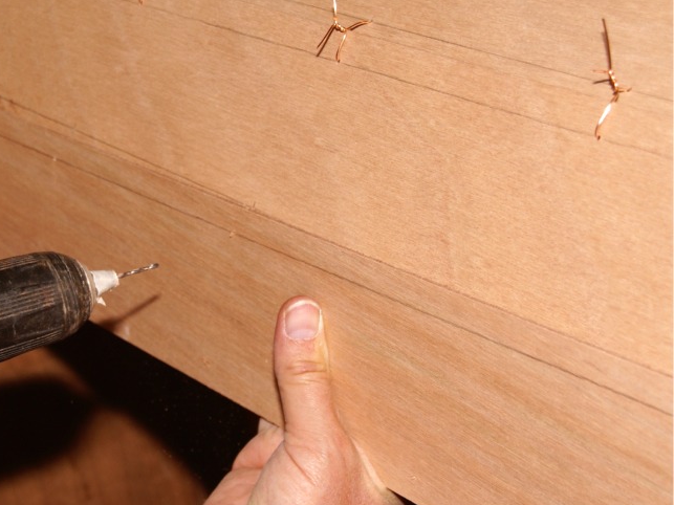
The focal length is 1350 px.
Q: Kindly provide the distance between the black rubber drill grip @ (27, 302) and the copper wire stitch @ (608, 80).
1) 16.1 in
2) 6.6 in
3) 10.3 in
4) 25.2 in
A: 3
Q: How far away from the viewer does the black rubber drill grip @ (27, 302) sit?
1) 48.8 in
2) 23.5 in
A: 2
Q: the copper wire stitch @ (608, 80) further than 10 in from cam
1) No
2) Yes
A: 2
Q: What depth would a depth sensor at the camera report for the spot at pixel (555, 175)?
1) 44.7 in
2) 21.3 in
3) 10.2 in
4) 4.9 in
A: 2
